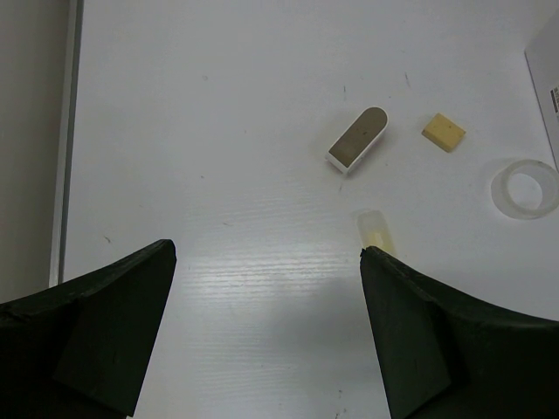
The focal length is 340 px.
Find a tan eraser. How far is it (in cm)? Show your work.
Position in the image: (441, 130)
Opposite edges: (429, 123), (458, 143)
Apparent span = sqrt((458 - 429)**2 + (143 - 123)**2) = 35 px
Physical span ~ 3.2 cm
Depth = focal length * physical span / apparent span = 340 * 3.2 / 35 = 31.1 cm
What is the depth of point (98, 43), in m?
0.41
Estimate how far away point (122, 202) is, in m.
0.36
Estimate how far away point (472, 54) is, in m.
0.35
